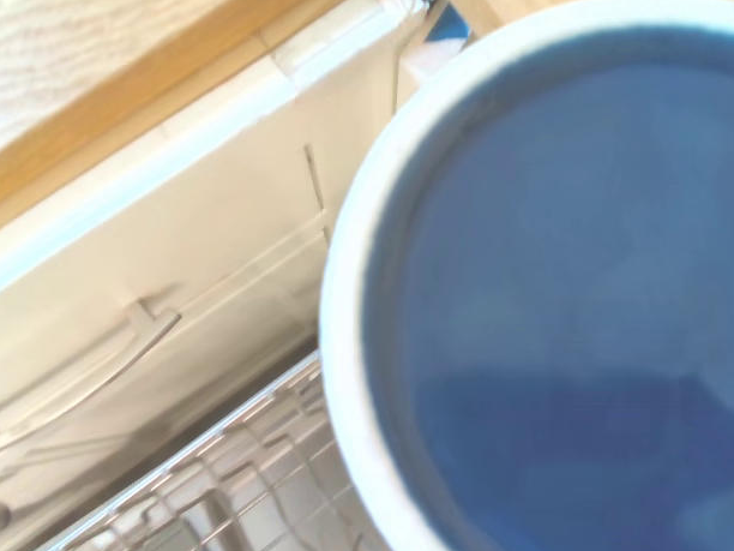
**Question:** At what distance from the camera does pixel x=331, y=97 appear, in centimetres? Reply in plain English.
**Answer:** The depth of pixel x=331, y=97 is 31.5 cm.

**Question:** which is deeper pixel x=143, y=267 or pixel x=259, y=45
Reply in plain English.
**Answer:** Comparing pixel x=143, y=267 with pixel x=259, y=45, the object at greater depth is pixel x=143, y=267.

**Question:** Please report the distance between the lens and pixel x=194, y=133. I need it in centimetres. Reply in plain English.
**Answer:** Pixel x=194, y=133 sits 28.6 cm from the camera.

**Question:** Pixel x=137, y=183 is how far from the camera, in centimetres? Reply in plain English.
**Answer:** The range from the camera to pixel x=137, y=183 is 28.8 cm.

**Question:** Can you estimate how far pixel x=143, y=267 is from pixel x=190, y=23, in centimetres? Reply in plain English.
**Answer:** The real-world distance between pixel x=190, y=23 and pixel x=143, y=267 is approximately 14.2 cm.

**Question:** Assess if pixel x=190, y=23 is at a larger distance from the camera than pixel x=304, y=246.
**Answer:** no

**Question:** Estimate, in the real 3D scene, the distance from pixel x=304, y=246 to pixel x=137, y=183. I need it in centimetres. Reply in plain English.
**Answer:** The actual distance between pixel x=304, y=246 and pixel x=137, y=183 is close to 23.3 cm.

